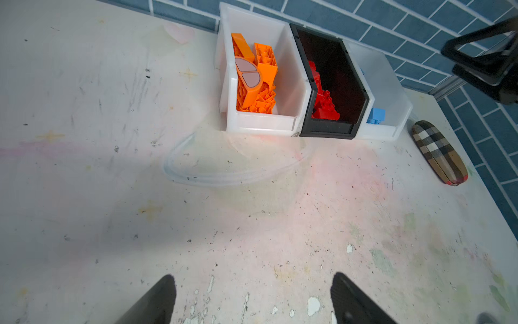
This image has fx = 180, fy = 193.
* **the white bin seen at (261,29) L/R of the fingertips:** Right
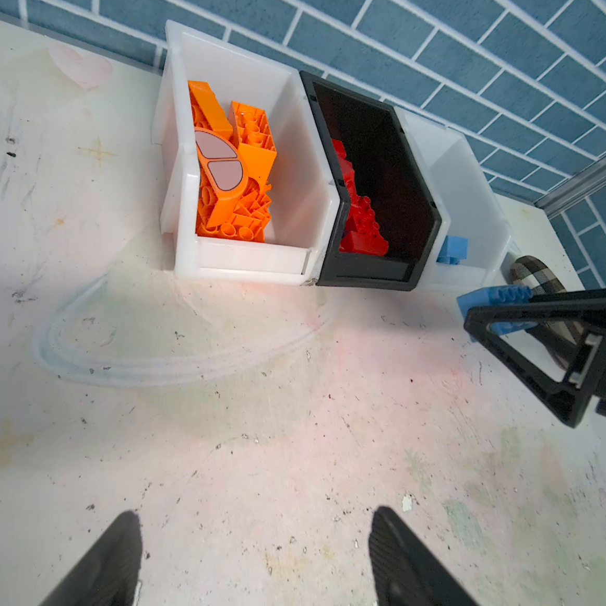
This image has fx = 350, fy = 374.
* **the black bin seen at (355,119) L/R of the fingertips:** Right
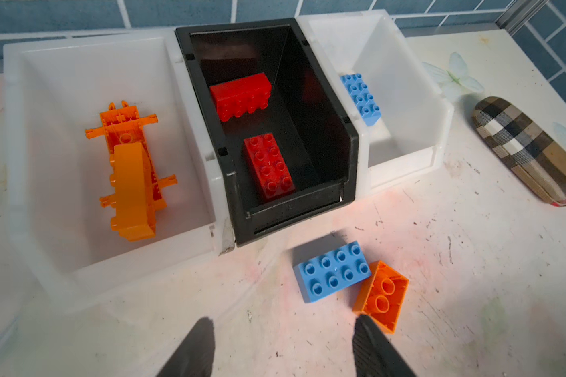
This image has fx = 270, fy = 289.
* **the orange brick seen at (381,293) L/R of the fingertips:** Right
